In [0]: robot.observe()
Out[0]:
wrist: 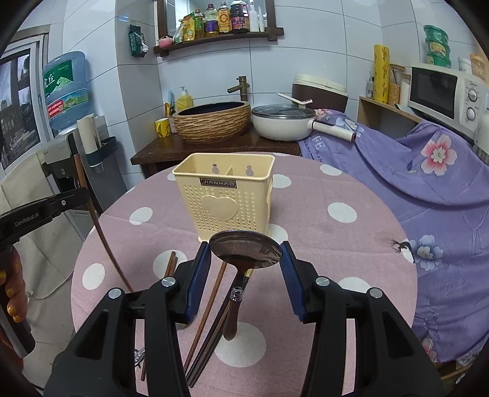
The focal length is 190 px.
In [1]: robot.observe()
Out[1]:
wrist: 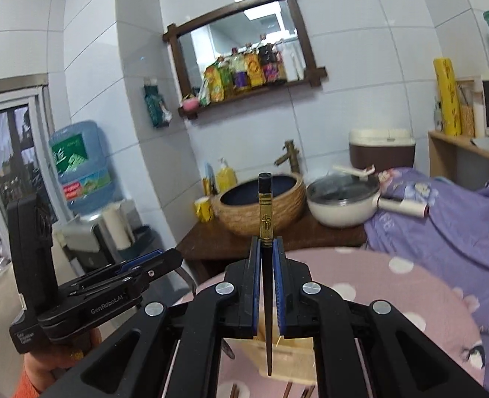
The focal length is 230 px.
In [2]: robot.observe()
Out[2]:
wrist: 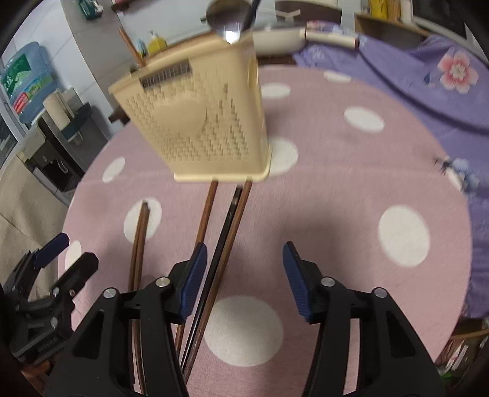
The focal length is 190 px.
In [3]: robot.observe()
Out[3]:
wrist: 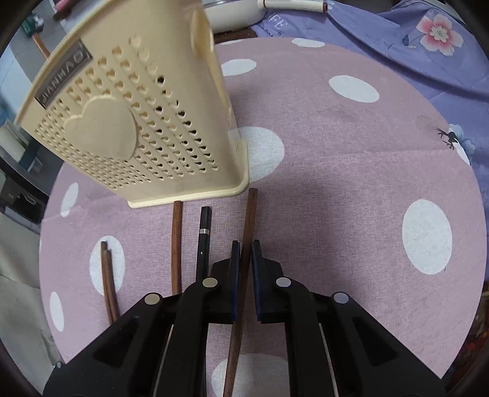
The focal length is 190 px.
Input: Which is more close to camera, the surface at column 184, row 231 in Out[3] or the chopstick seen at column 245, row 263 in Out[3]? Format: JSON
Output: {"estimate": "chopstick seen at column 245, row 263 in Out[3]"}
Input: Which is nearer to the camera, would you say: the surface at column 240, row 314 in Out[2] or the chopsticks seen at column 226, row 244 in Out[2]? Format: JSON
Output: {"estimate": "surface at column 240, row 314 in Out[2]"}
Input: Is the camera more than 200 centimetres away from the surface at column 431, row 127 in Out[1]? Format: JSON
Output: {"estimate": false}
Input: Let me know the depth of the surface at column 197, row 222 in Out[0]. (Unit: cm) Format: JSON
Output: {"estimate_cm": 31.9}
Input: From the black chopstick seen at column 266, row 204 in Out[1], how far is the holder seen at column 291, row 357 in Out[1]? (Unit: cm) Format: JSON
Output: {"estimate_cm": 27.7}
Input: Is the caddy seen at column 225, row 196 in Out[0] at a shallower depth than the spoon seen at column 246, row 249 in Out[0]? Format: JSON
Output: {"estimate": false}
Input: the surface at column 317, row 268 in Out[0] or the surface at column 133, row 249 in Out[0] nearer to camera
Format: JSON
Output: {"estimate": "surface at column 317, row 268 in Out[0]"}
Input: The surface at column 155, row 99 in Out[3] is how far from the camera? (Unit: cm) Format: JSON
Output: {"estimate_cm": 6.9}
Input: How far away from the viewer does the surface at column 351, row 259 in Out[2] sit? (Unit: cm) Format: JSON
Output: {"estimate_cm": 14.4}
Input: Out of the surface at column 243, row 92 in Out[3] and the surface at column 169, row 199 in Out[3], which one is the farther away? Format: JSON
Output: {"estimate": "surface at column 243, row 92 in Out[3]"}
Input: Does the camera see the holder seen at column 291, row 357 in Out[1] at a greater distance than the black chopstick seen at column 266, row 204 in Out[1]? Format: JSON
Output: {"estimate": true}
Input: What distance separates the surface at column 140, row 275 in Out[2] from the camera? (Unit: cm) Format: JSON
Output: {"estimate_cm": 18.0}
